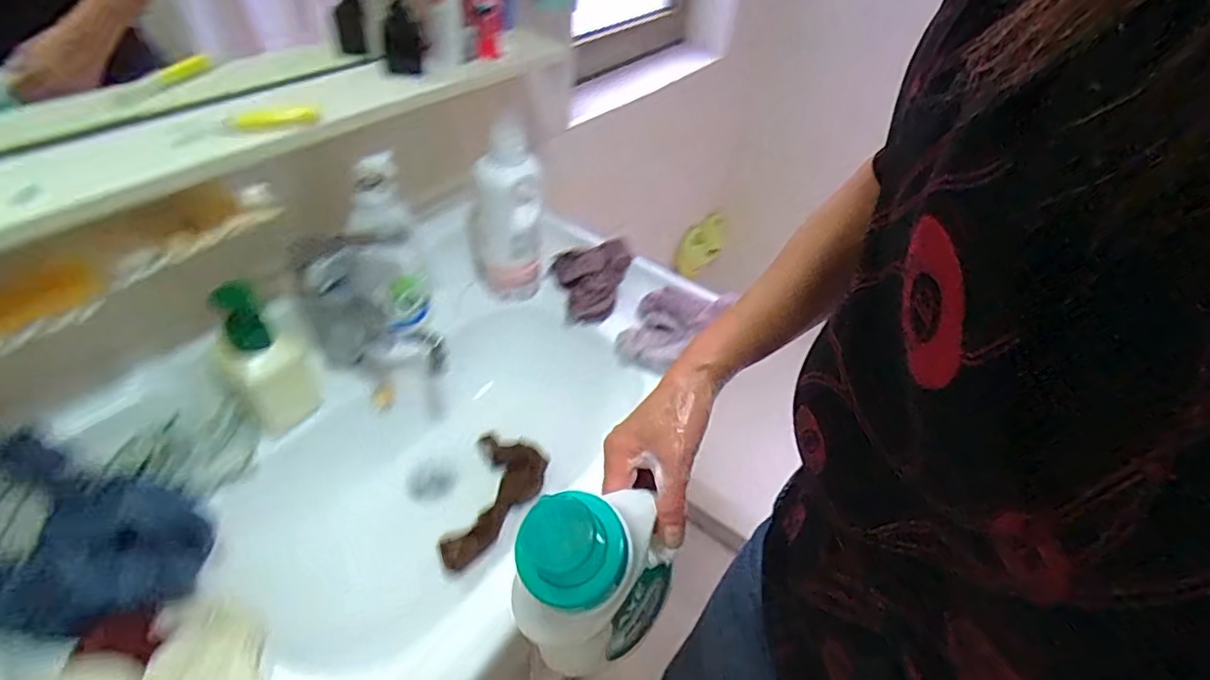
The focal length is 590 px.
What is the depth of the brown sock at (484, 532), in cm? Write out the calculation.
Edge pixels: (510, 440), (458, 572)
Actual size ~ 18.2 cm
Size in the image = sqrt((510 - 458)**2 + (572 - 440)**2) = 142 px
Distance = focal length * actual size / size in the image = 590 * 18.2 / 142 = 75.6 cm
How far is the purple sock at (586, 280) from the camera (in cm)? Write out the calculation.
Edge pixels: (595, 245), (595, 323)
Actual size ~ 11.9 cm
Size in the image = 323 - 245 = 78 px
Distance = focal length * actual size / size in the image = 590 * 11.9 / 78 = 90.0 cm
